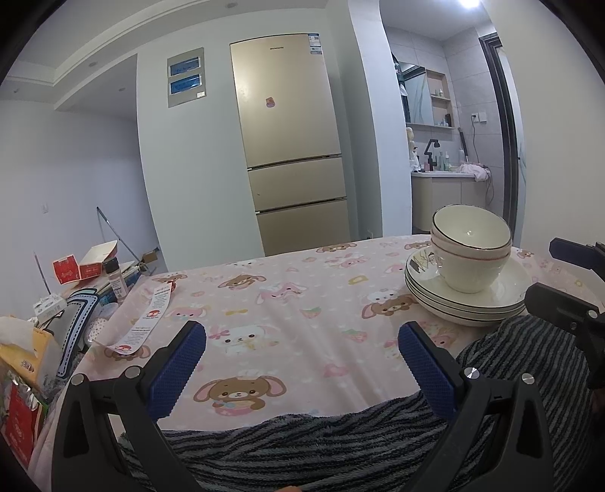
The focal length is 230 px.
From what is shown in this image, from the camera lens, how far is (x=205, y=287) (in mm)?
446

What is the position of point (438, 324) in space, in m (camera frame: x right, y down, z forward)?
(0.173, 0.087, 0.252)

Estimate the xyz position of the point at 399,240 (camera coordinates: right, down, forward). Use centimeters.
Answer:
(24.1, -3.6, 54.2)

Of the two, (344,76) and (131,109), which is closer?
(344,76)

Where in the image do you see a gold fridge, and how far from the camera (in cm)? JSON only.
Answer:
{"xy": [291, 144], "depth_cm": 114.7}

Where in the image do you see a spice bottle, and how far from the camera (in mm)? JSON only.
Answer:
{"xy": [115, 276], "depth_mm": 391}

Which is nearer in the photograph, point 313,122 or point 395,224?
point 313,122

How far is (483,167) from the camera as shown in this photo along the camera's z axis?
4.653ft

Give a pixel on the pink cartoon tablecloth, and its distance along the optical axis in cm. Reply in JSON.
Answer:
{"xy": [287, 303], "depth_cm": 35.1}

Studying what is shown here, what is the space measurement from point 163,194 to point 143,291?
152.2 centimetres

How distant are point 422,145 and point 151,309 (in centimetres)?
214.5

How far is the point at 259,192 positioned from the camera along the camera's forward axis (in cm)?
122.0

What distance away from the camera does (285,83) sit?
1014 mm

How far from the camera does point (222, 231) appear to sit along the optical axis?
5.875ft

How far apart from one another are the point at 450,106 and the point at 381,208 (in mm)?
1469

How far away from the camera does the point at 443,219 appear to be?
0.913 ft

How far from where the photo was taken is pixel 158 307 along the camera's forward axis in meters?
0.38

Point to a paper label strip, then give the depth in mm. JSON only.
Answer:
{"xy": [151, 318], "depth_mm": 349}

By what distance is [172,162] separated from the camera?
59.73 inches

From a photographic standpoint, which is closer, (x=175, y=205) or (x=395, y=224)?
(x=395, y=224)

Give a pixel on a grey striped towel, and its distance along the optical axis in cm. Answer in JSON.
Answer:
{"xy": [340, 447], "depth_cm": 11.6}

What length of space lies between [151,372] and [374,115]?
1531 millimetres
